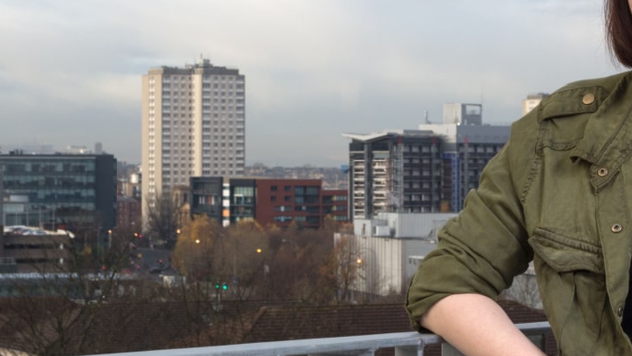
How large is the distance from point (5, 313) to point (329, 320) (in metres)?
5.74

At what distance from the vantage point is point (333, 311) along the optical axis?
79.7 feet

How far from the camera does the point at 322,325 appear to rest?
2381cm

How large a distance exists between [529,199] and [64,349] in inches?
763

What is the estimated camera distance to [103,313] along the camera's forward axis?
21.5 meters

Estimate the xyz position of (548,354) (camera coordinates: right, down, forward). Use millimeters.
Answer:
(377, 286, 2135)

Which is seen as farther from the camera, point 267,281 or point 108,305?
point 267,281

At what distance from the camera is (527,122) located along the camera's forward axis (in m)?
2.02

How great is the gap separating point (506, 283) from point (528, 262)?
0.05 metres

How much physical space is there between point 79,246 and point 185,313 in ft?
10.6

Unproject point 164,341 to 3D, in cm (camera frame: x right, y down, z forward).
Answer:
(-252, 272, 2208)

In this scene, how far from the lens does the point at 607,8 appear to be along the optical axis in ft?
6.79

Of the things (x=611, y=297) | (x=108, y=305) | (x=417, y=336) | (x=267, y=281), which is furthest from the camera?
(x=267, y=281)

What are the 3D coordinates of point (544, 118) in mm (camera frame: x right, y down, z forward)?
(352, -92, 2028)

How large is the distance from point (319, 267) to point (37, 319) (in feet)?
159

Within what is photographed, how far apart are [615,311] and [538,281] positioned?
193 mm

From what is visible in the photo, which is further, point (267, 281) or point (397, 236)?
point (397, 236)

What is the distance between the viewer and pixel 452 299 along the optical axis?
6.59ft

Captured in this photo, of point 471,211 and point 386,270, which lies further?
point 386,270

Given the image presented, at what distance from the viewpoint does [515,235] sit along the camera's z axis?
2016mm

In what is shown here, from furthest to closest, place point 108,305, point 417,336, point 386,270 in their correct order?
point 386,270
point 108,305
point 417,336

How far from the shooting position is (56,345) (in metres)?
20.9

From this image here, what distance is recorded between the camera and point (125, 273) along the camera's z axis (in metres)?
26.2
